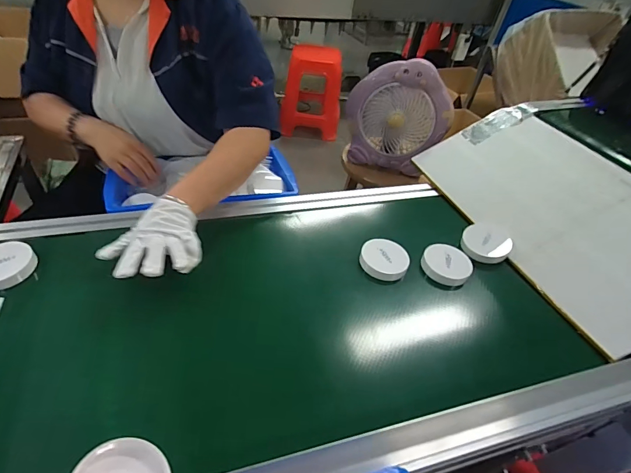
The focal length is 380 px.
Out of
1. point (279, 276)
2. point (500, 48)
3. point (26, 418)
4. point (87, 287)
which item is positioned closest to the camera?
point (26, 418)

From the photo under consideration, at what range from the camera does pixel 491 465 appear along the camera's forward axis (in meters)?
0.797

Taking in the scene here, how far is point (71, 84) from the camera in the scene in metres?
0.702

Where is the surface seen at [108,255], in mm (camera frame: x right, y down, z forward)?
(-296, 27, 522)

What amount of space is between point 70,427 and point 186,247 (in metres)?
0.237

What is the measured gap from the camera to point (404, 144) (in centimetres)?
105.6

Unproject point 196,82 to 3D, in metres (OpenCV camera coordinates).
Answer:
(-0.219, -0.282, 0.678)

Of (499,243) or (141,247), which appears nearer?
(141,247)

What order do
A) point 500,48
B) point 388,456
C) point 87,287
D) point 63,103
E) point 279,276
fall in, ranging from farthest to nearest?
point 500,48
point 63,103
point 279,276
point 87,287
point 388,456

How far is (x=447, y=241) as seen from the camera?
0.714 meters

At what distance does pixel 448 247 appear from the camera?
25.97 inches

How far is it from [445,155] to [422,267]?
295 mm

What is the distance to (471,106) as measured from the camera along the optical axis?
8.031 ft

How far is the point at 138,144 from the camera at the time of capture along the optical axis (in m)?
0.745

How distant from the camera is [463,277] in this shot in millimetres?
615

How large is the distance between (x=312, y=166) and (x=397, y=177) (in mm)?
1182

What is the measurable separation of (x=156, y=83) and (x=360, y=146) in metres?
0.540

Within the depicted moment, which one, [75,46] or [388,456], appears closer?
[388,456]

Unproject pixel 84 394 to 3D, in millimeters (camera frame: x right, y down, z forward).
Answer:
(-249, 171, 393)

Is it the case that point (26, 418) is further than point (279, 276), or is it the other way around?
point (279, 276)

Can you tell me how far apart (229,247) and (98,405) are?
0.288 meters

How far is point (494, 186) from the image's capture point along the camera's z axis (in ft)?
2.363
